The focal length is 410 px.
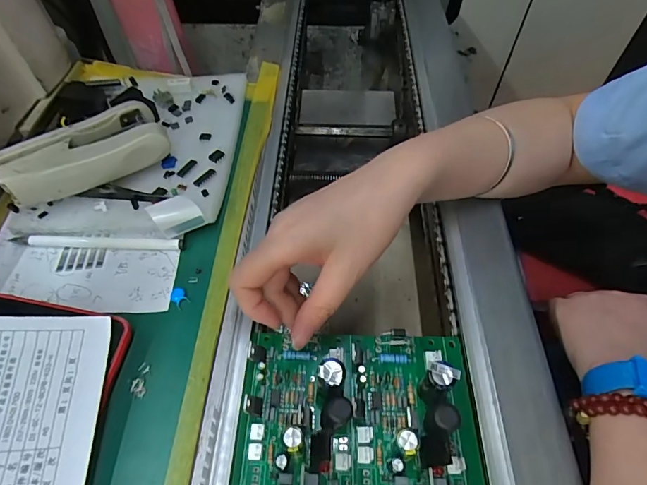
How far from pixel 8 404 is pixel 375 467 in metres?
0.197

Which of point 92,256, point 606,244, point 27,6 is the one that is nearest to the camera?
point 92,256

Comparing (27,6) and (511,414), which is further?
(27,6)

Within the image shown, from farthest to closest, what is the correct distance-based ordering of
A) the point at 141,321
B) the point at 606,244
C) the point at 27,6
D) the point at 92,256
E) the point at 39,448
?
1. the point at 606,244
2. the point at 27,6
3. the point at 92,256
4. the point at 141,321
5. the point at 39,448

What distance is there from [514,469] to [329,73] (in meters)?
0.619

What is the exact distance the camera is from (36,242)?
0.970 feet

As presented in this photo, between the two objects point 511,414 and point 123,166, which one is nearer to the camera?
point 511,414

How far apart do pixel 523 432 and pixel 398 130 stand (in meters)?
0.354

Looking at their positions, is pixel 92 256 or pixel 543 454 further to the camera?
pixel 92 256

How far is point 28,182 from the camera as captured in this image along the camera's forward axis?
27.5cm

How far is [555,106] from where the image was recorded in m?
0.330

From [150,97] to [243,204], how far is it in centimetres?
15.8

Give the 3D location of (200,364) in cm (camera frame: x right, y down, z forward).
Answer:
(-7.2, 7.1, 23.7)

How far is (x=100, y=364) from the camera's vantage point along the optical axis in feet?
0.751

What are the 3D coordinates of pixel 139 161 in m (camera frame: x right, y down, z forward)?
(-0.139, -0.061, 0.304)

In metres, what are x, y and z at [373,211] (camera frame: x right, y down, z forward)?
(0.029, -0.018, 0.233)

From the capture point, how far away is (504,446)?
219 mm

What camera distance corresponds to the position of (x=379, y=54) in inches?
24.85

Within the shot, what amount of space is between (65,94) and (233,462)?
330mm

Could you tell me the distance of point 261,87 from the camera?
39.9cm

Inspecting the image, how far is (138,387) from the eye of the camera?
235 mm

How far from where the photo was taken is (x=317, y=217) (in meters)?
0.228

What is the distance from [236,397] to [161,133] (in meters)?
0.199
